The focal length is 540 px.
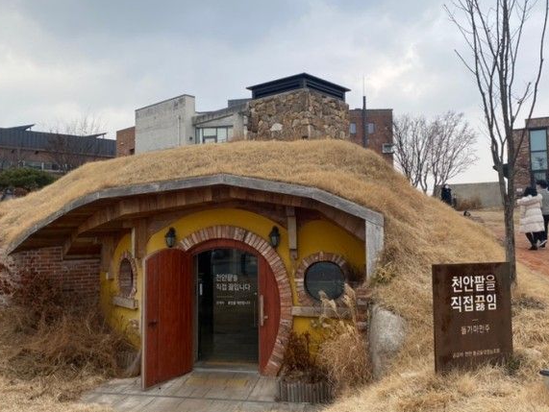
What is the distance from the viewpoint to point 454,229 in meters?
9.75

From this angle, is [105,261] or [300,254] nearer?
[300,254]

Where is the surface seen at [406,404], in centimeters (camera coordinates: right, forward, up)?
(117, 489, -177)

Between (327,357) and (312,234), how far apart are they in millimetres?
2099

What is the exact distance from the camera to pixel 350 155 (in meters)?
10.7

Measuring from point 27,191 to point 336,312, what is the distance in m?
20.8

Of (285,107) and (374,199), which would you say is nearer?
(374,199)

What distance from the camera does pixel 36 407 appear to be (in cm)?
717

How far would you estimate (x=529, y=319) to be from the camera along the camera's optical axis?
21.9ft

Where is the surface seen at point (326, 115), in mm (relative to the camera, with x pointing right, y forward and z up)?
(1693, 17789, 2960)

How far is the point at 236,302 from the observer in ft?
33.5

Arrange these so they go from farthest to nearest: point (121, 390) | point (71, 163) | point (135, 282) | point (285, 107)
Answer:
point (71, 163) > point (285, 107) > point (135, 282) > point (121, 390)

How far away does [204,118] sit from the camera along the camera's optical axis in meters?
29.1

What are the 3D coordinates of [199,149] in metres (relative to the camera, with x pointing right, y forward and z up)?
(-1.54, 11.04, 1.16)

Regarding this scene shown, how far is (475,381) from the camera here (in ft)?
16.8

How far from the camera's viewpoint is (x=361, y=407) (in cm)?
528

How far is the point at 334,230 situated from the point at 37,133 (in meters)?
45.1

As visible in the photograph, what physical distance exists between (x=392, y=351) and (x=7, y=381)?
568 cm

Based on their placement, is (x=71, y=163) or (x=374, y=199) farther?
(x=71, y=163)

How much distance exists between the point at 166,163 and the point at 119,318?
3.01 metres

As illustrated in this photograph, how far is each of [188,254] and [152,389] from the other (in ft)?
7.30

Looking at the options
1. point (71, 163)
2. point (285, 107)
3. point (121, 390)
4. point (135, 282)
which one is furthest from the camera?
point (71, 163)

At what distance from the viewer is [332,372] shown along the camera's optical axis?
703 cm
